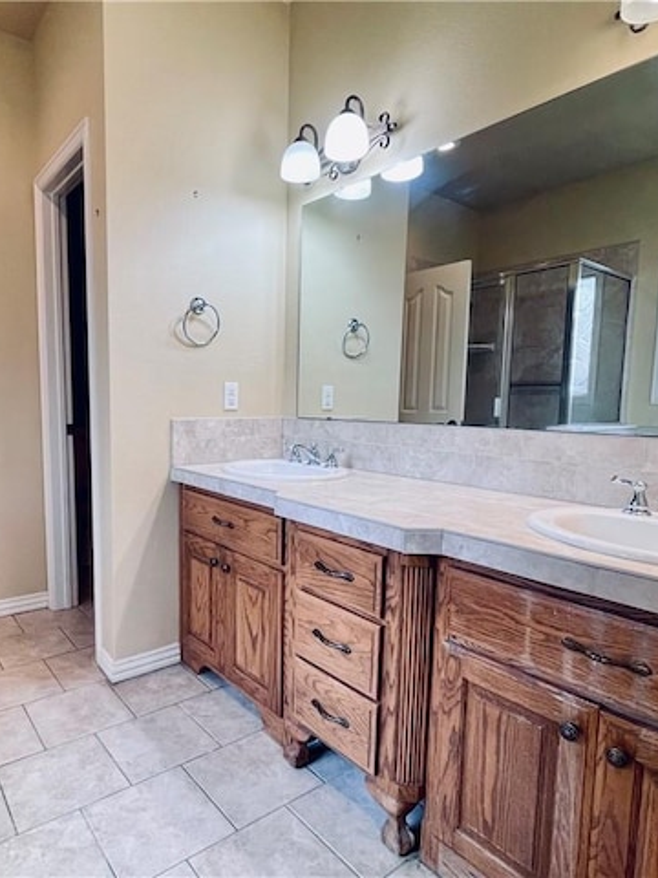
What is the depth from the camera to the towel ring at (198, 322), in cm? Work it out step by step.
Edge pixels: (198, 295), (198, 348)
Real span parallel to the image plane ≈ 20.5 cm
Span in pixels = 348 - 295 = 53 px
Focal length ≈ 520 px
Depth = focal length · real span / span in pixels = 520 · 20.5 / 53 = 201.1 cm
